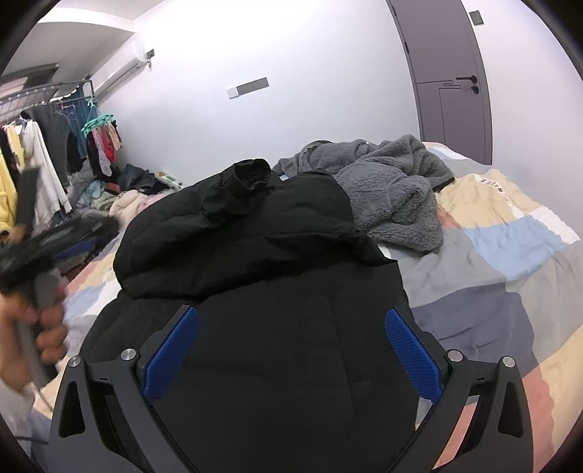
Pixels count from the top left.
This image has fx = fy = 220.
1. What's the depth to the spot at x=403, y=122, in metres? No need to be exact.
Roughly 1.55 m.
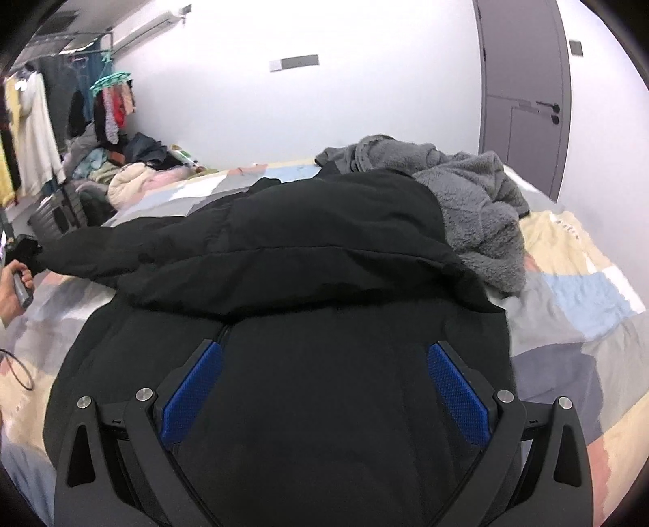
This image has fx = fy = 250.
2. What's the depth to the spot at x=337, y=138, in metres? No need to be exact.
Roughly 1.60 m.
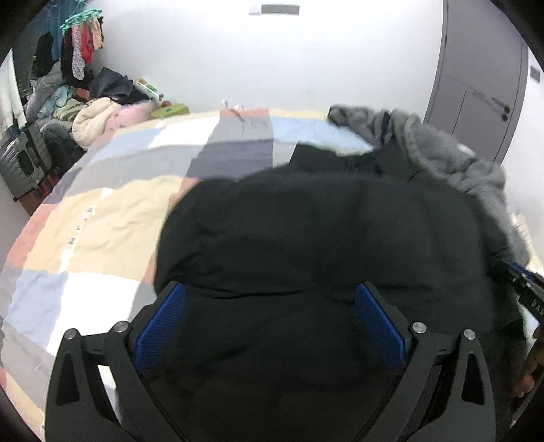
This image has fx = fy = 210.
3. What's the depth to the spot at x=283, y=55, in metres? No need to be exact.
Roughly 1.10 m.
